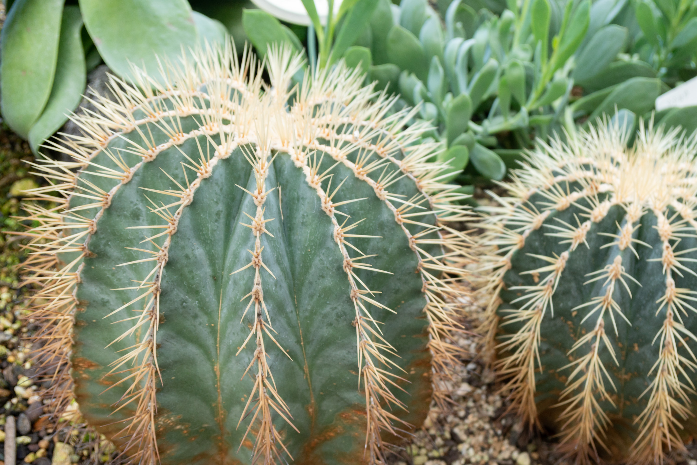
Seen from the camera, the thick fleshy leaf seen at x=63, y=79 lies at a depth of 66.3 cm.
